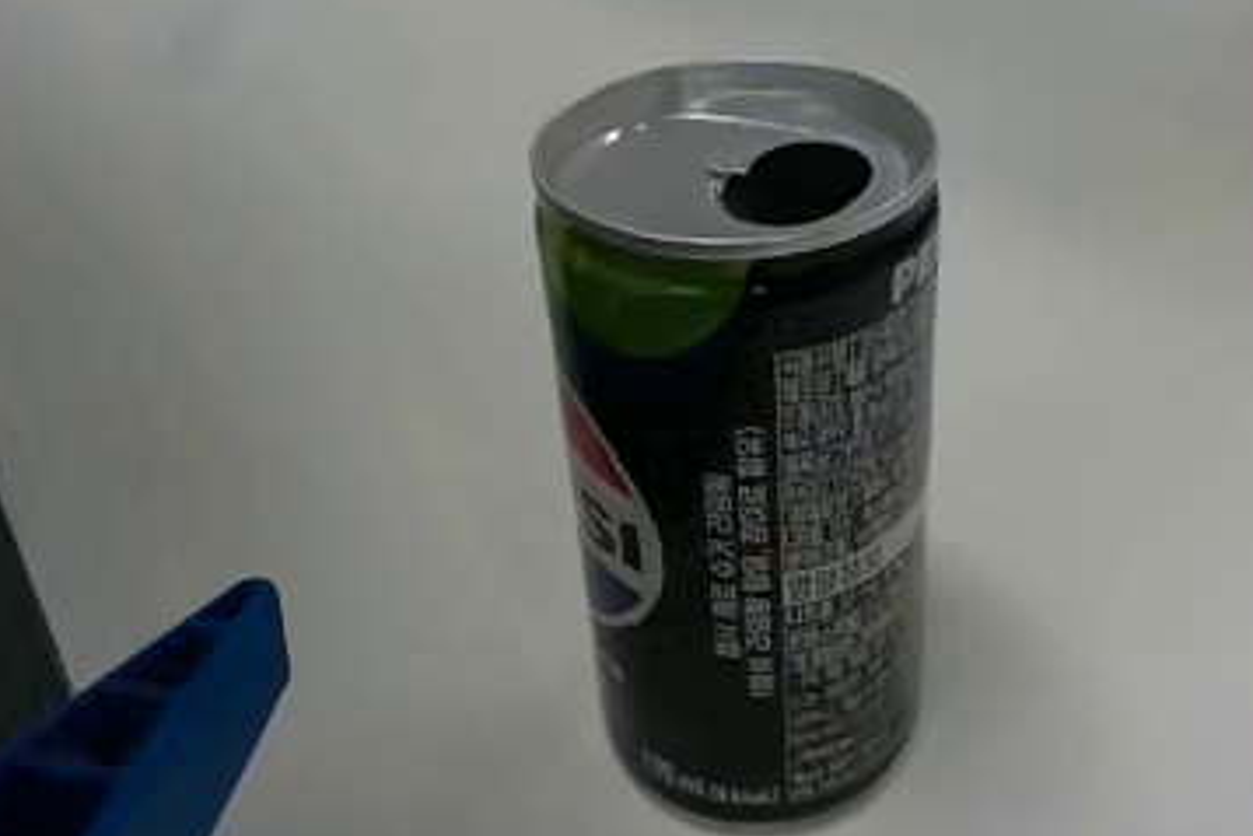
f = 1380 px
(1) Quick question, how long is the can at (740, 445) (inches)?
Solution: 4.4 inches.
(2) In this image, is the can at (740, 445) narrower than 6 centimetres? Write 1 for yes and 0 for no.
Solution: 1
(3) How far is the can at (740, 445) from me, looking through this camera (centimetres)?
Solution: 16.8 centimetres.
